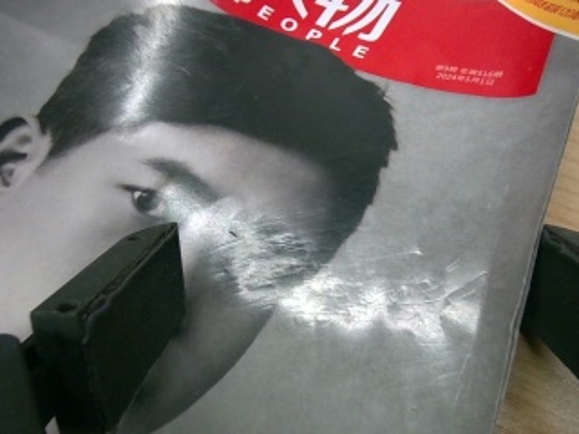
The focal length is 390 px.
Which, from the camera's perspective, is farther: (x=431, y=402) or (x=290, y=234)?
(x=290, y=234)

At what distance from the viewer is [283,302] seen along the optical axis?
9.1 centimetres

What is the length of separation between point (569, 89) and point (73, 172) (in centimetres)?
13.5

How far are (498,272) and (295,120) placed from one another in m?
0.069

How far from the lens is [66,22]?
140 mm

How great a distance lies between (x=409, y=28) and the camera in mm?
129

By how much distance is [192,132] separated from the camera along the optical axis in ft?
0.379

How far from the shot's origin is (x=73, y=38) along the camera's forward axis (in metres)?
0.136

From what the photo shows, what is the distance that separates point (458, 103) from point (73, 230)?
4.29 inches

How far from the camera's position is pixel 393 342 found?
0.274 feet

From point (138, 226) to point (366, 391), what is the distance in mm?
68

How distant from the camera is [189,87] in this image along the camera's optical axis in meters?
0.125

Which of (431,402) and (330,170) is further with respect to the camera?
(330,170)

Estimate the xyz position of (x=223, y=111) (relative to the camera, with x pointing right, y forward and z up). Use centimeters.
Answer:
(-2.0, 12.0, 3.2)

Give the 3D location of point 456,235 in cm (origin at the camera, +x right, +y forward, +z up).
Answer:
(4.0, 9.2, -0.5)

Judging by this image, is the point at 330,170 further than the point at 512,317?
Yes

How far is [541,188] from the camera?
9.1 cm

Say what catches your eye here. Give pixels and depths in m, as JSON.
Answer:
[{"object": "cover", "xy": [279, 181], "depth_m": 0.106}]
